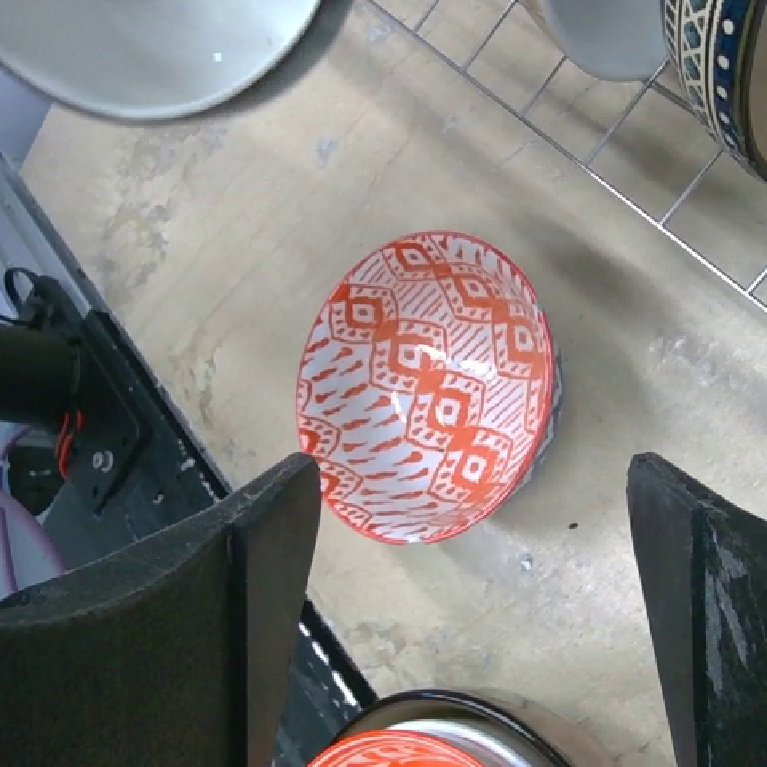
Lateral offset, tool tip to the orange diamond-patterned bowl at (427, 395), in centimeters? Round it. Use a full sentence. The lateral shift required before the jaws line up with the orange diamond-patterned bowl at (427, 395) is 2 centimeters left.
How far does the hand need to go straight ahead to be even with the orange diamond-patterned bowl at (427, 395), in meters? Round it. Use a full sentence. The forward offset of the orange diamond-patterned bowl at (427, 395) from the gripper's fingertips along the tool axis is 0.11 meters.
